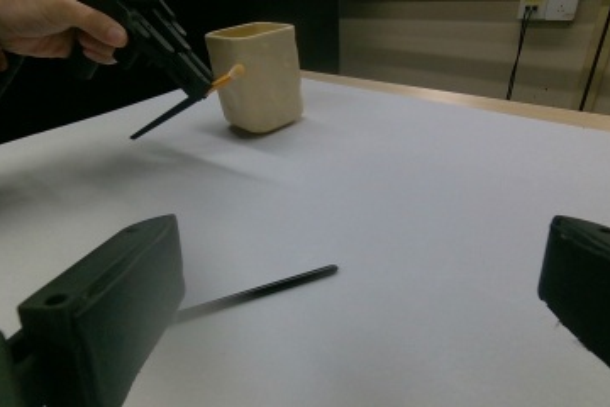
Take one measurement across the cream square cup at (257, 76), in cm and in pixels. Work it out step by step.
True size ≈ 13.9 cm
Opposite edges: (247, 24), (269, 132)
Size in the image = √((269 − 247)² + (132 − 24)²) = 110 px
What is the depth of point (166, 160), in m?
0.409
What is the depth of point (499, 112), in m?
0.469
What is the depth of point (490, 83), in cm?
146.5
